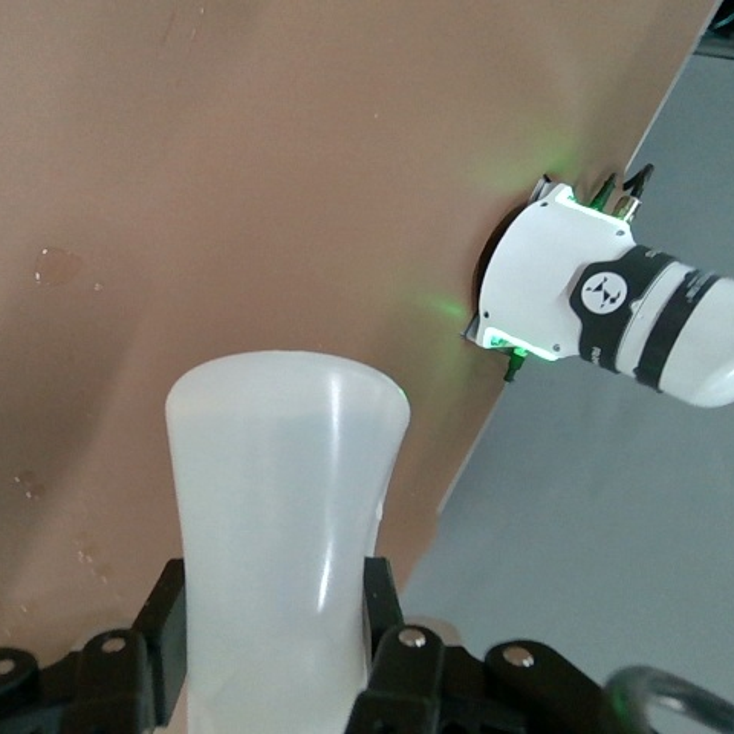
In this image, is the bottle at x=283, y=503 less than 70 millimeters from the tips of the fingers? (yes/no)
yes
